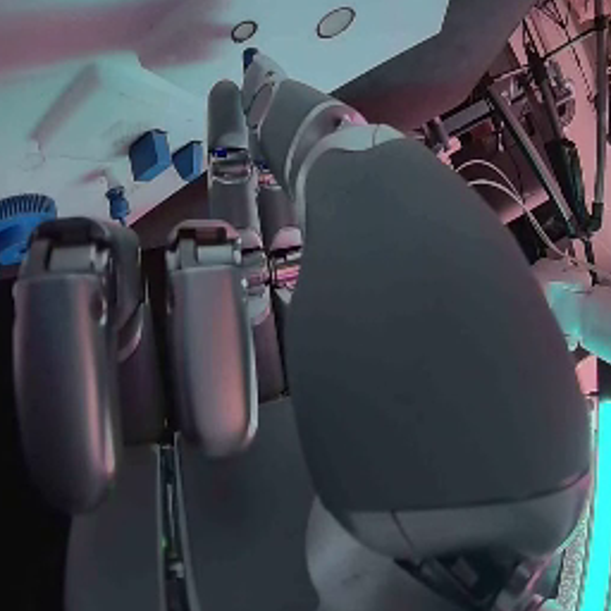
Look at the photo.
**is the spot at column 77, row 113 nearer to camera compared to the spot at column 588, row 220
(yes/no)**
Yes

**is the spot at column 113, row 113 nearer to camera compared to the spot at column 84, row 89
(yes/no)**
No

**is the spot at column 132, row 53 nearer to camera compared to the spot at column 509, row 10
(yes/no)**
Yes

